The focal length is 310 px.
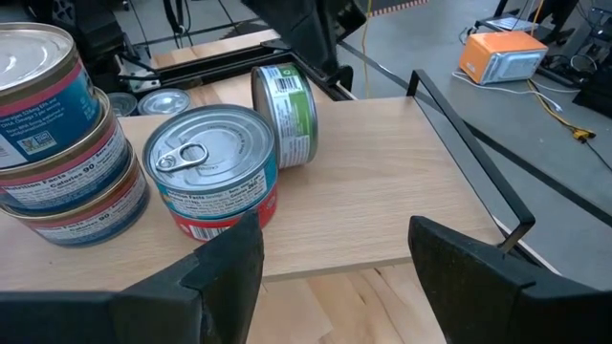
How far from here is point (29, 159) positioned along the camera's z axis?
164 mm

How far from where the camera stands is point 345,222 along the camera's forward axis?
244mm

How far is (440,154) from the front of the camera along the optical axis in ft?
0.977

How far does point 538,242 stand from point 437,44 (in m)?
1.915

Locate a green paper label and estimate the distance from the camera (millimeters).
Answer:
(285,114), 226 millimeters

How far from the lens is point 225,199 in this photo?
188 mm

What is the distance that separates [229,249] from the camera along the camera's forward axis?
0.077 meters

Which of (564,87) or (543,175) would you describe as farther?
(564,87)

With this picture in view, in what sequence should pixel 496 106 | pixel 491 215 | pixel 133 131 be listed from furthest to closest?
pixel 496 106 → pixel 133 131 → pixel 491 215

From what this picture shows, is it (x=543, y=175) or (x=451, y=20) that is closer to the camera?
(x=543, y=175)

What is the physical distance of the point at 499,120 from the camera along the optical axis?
6.498 feet

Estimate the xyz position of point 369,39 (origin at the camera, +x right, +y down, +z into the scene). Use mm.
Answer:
(526, -1165, 2688)

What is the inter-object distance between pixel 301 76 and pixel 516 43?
2.601 meters

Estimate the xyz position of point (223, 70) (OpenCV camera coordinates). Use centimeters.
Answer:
(-18.1, -21.8, 65.4)

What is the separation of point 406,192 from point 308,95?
11.7 centimetres

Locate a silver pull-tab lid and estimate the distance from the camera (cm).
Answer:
(212,167), 19.3 cm

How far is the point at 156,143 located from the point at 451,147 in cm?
27.2

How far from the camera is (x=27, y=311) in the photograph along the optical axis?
35 mm

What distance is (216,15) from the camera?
263.4 cm

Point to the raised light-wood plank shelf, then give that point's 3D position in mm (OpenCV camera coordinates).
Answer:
[383, 206], at (61, 27, 254)
